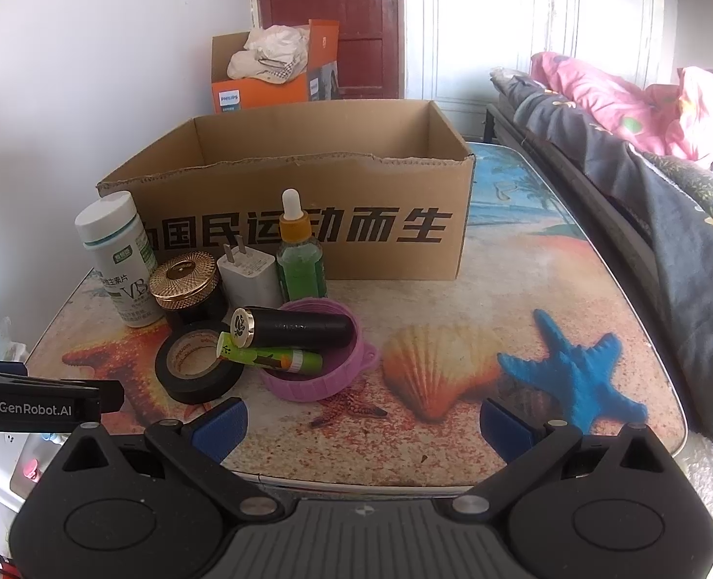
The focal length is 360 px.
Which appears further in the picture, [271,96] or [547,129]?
[271,96]

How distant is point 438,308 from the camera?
0.891 ft

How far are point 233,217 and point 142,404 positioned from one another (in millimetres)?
151

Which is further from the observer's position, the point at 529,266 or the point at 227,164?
the point at 529,266

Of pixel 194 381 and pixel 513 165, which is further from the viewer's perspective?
pixel 513 165

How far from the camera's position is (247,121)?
405 millimetres

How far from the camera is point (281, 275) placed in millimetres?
259

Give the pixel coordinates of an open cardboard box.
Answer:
(367, 185)

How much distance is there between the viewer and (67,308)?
0.296m

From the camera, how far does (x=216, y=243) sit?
27.8 centimetres

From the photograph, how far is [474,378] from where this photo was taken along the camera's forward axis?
0.723 ft

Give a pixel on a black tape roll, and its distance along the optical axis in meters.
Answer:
(197, 367), 0.228 meters

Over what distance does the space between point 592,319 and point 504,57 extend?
1999mm

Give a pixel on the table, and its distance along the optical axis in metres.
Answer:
(514, 284), 0.291 metres

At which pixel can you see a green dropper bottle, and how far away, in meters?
(300, 257), 0.244 meters

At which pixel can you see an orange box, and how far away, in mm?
(271, 75), 1165 mm

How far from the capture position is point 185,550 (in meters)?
0.040

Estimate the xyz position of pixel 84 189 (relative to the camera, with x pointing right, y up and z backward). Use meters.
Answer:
(-0.754, 0.291, -0.776)

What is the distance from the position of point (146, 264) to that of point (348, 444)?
200 mm

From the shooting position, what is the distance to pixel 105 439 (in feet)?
0.213

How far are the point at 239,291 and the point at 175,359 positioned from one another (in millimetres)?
68

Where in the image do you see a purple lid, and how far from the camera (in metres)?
(322, 385), 0.201 metres

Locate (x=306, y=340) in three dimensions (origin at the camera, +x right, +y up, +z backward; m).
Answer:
(-0.029, -0.029, -0.205)
